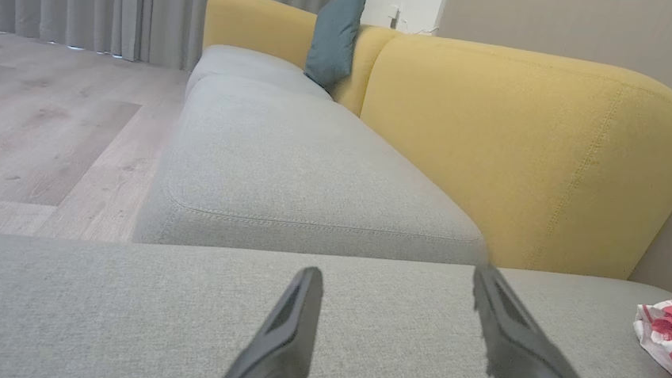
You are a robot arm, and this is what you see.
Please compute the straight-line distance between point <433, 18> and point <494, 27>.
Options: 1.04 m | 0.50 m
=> 0.50 m
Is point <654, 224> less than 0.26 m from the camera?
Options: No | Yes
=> No
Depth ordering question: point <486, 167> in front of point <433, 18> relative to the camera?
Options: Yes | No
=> Yes
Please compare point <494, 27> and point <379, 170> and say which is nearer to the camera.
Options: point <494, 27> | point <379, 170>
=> point <379, 170>
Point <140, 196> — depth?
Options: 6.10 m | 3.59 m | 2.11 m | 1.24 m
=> 1.24 m
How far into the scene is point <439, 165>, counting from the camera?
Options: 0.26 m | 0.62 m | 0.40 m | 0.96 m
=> 0.96 m
